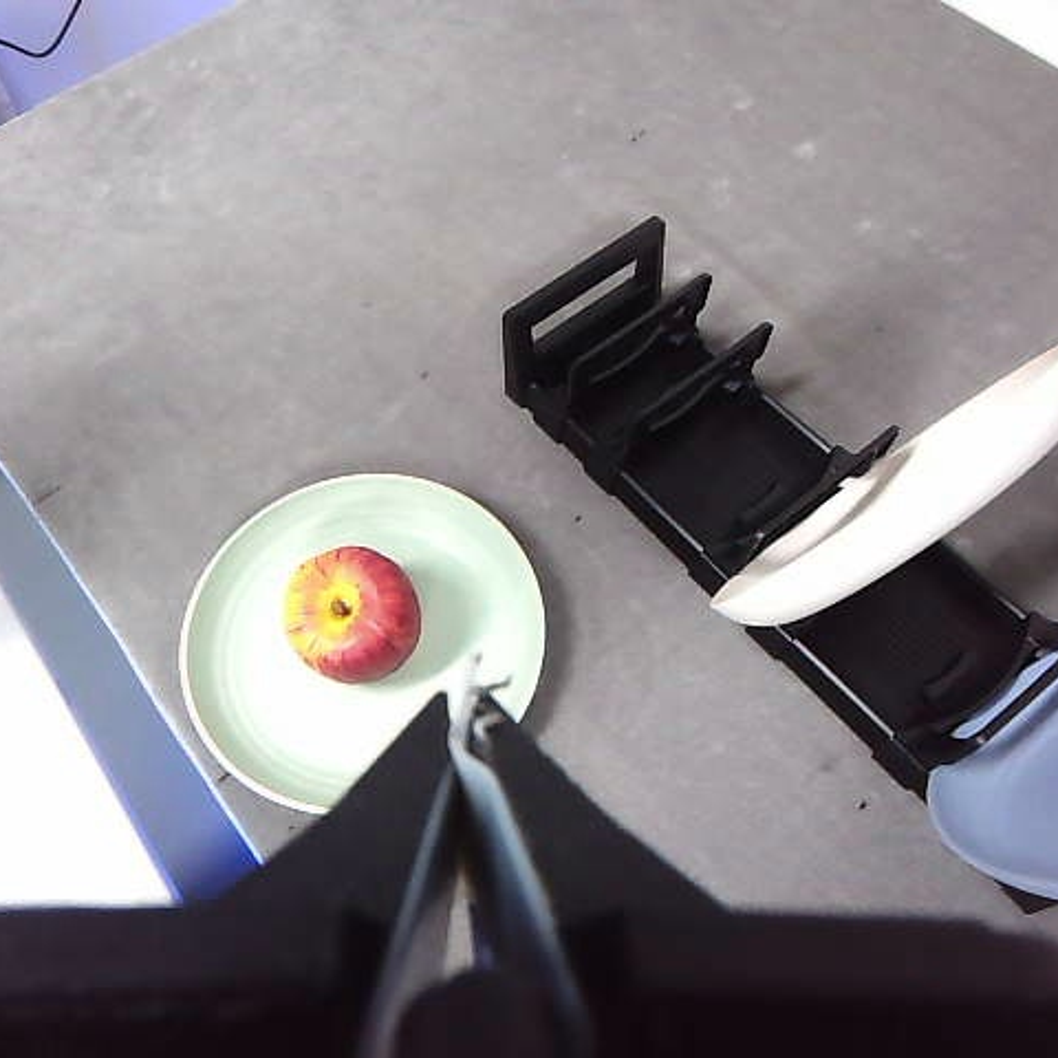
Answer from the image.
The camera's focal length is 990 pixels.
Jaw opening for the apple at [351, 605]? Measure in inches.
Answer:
2.7
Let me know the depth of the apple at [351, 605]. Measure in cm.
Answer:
50.5
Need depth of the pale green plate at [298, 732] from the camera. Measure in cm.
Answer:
53.5
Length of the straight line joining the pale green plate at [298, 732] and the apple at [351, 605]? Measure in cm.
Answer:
8.3
